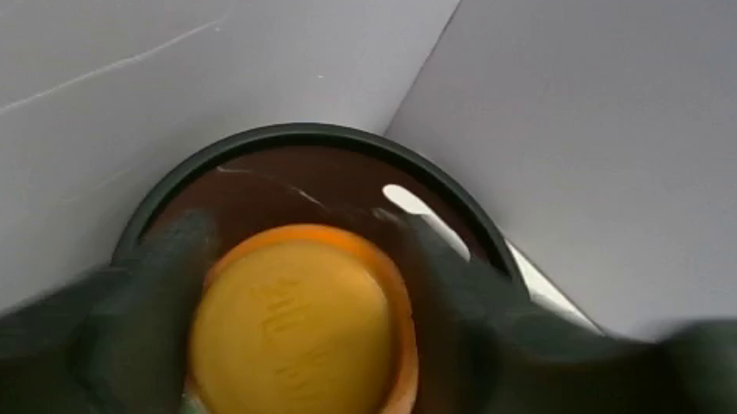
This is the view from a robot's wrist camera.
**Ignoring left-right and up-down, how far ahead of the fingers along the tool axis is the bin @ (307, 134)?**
4.9 in

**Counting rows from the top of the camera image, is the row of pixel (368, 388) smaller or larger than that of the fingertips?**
larger

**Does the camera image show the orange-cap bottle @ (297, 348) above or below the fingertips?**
below

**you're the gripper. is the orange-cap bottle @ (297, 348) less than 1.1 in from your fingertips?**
no

